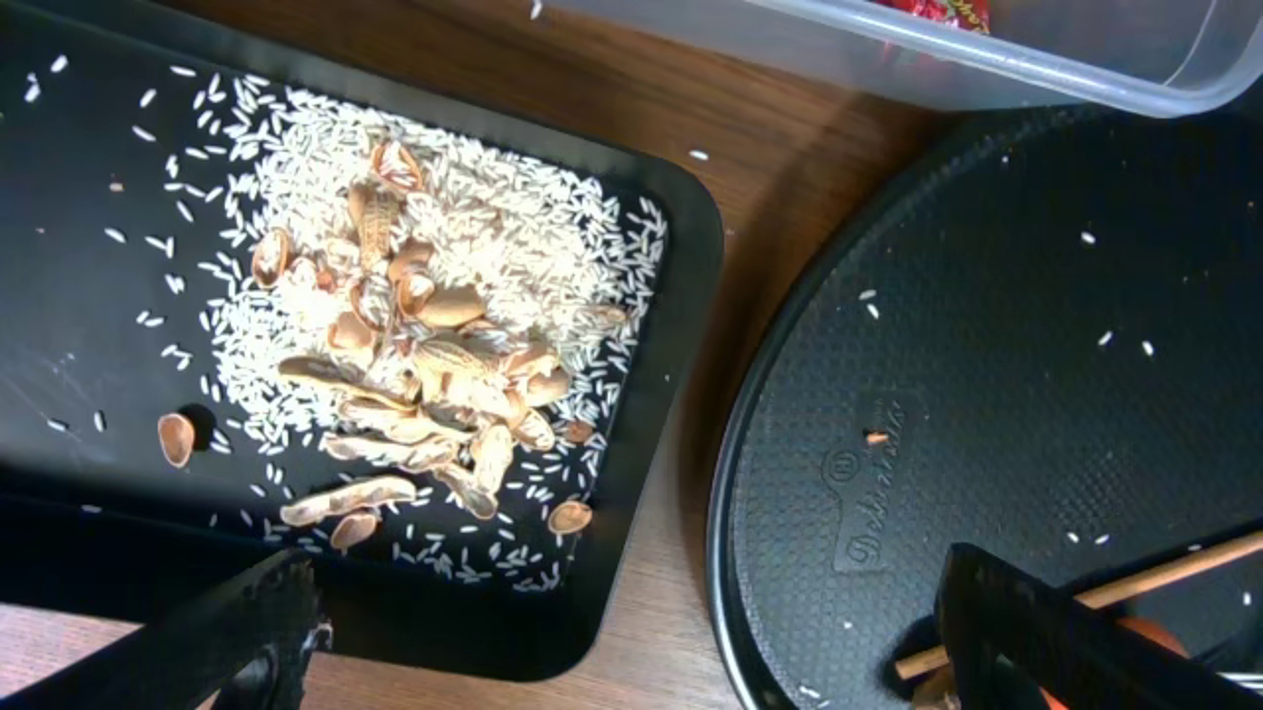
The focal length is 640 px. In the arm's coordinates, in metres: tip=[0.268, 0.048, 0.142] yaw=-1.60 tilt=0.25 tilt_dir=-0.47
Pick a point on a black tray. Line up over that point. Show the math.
Black tray: at (115, 563)
Spot straight below the gripper: (586, 357)
Offset right in the image ≈ -0.166 m
Offset up in the image ≈ -0.069 m
Image right, in the arm's axes = (cos(yaw), sin(yaw)) = (cos(-1.60), sin(-1.60)) = (-0.029, -1.000)
Image up, in the arm's axes = (-sin(yaw), cos(yaw)) = (1.000, -0.029)
Move = offset right × image right + offset up × image up = -0.166 × (-0.029, -1.000) + (-0.069) × (1.000, -0.029) = (-0.064, 0.168) m
New position = tip + move = (0.268, 0.048) + (-0.064, 0.168) = (0.204, 0.216) m
Length of the move = √((-0.064)² + 0.168²) = 0.180 m
Already lined up (within 0.02 m)? 0.180 ≥ 0.02, so no
